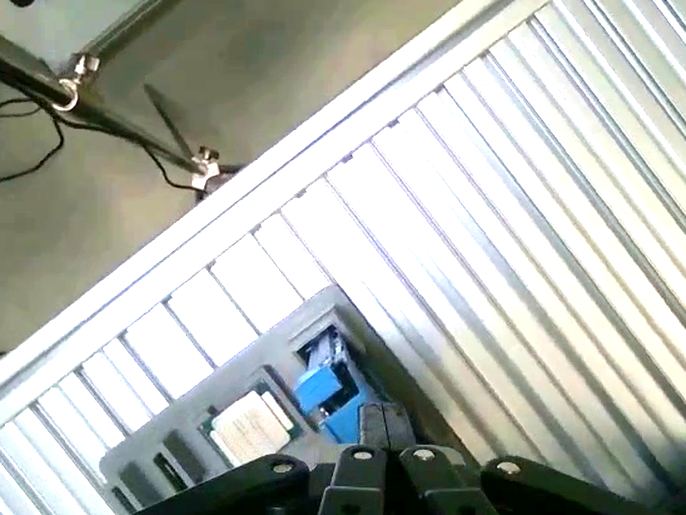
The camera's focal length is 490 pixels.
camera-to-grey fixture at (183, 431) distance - 331 mm.
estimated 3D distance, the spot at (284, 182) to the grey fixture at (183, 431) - 183 mm.
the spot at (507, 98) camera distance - 342 mm.
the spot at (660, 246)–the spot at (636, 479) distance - 165 mm.
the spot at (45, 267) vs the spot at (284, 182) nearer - The spot at (284, 182).
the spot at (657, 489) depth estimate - 340 mm.
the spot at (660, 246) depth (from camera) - 340 mm.
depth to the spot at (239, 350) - 338 mm.
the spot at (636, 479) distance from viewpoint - 340 mm.
